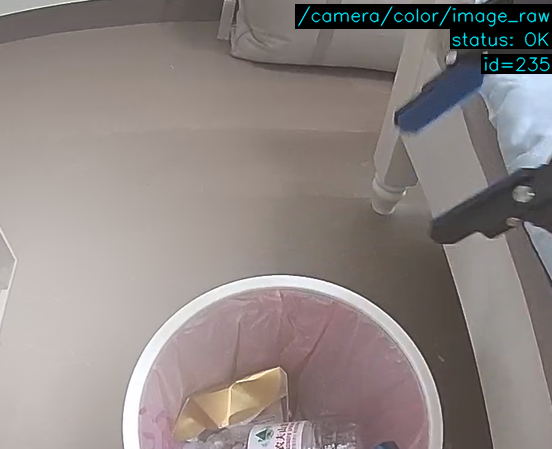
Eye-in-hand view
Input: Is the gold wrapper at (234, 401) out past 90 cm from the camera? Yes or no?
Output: No.
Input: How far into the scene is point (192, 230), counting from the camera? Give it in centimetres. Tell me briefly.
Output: The image puts point (192, 230) at a depth of 81.1 cm.
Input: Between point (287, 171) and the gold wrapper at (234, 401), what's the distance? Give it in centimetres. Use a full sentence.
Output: The actual distance between point (287, 171) and the gold wrapper at (234, 401) is close to 54.4 cm.
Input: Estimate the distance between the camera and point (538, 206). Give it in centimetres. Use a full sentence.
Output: In this image, the depth of point (538, 206) is roughly 16.3 cm.
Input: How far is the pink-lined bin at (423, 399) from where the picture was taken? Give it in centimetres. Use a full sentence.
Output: The estimated depth of the pink-lined bin at (423, 399) from the camera is 37.2 cm.
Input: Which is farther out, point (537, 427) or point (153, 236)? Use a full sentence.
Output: Seen from the camera, of point (537, 427) and point (153, 236) the further one is point (153, 236).
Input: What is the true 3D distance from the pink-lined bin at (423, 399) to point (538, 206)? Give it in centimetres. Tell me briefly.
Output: The pink-lined bin at (423, 399) and point (538, 206) are 26.0 cm apart.
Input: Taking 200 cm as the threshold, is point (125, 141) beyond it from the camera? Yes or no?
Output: No.
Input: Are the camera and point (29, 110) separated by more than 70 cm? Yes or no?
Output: Yes.
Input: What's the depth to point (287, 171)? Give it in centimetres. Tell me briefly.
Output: The image puts point (287, 171) at a depth of 92.5 cm.
